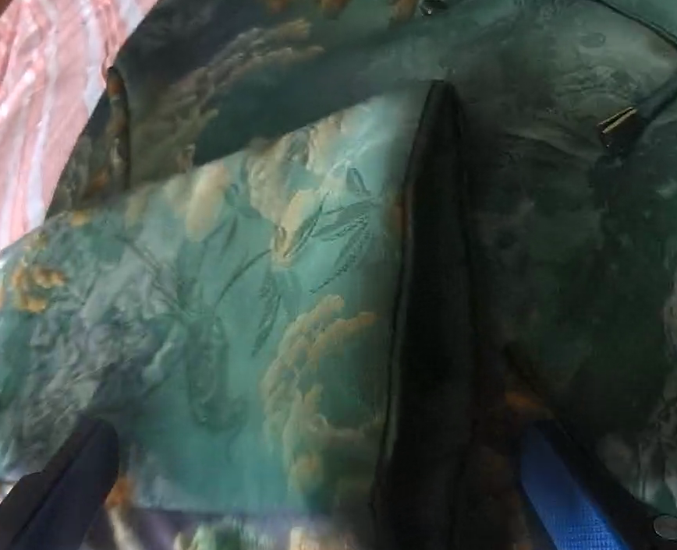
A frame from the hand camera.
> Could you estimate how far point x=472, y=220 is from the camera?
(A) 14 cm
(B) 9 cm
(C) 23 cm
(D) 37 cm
A
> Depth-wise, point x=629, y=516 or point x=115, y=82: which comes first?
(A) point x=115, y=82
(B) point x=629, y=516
B
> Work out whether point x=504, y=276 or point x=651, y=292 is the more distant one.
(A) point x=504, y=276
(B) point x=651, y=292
A
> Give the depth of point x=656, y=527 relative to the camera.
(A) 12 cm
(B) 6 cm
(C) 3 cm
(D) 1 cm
B
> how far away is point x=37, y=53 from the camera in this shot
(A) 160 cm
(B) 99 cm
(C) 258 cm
B
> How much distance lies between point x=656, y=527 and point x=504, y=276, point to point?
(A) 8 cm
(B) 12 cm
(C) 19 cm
A
